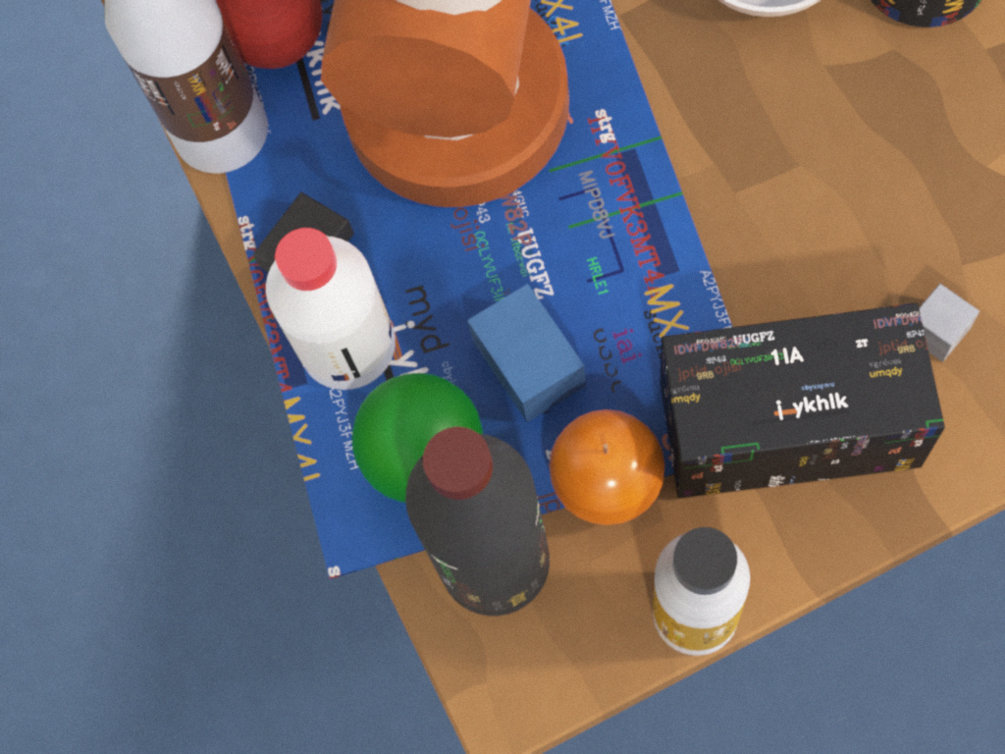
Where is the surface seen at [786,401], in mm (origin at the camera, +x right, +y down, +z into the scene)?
(148, 13, 816)

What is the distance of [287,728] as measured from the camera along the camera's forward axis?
154.3cm

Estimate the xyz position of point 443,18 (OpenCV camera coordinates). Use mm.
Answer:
(-30, -183, 798)

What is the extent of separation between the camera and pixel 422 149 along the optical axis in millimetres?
927

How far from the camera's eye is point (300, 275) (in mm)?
803

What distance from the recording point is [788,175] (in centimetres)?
94.4

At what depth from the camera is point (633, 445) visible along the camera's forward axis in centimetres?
83.4

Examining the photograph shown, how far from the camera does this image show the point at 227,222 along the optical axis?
0.964 metres

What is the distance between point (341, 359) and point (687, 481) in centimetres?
20.3

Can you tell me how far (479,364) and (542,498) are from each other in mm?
89

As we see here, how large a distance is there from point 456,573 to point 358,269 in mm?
175

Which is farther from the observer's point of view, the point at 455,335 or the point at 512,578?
the point at 455,335

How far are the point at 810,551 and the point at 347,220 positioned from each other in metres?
0.330

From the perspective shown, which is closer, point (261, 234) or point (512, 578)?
point (512, 578)

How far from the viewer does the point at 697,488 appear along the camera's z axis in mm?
863

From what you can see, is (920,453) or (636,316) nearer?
(920,453)

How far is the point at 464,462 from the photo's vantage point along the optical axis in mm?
690
